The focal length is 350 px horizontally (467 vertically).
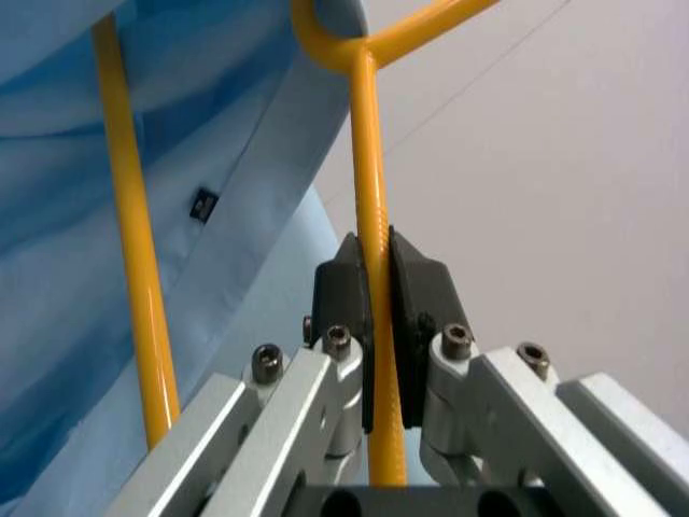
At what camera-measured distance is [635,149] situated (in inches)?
23.09

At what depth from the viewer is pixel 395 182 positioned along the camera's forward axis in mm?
662

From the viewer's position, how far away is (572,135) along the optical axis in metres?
0.61

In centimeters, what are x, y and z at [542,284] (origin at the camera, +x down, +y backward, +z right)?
(3.3, -59.6, 34.3)

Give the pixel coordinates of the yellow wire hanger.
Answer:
(370, 130)

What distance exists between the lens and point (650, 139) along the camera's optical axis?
0.58 meters

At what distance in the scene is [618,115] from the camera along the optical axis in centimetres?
59.6

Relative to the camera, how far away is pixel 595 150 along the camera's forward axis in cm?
59.8

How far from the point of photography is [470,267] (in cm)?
62.1

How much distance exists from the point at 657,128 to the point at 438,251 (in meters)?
0.39

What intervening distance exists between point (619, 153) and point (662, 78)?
11.7cm

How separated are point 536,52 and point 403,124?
0.839 ft

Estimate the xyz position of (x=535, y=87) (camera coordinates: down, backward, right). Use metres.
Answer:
(-0.231, -0.628, 0.350)

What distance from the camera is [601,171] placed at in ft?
1.95

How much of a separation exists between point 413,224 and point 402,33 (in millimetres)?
513
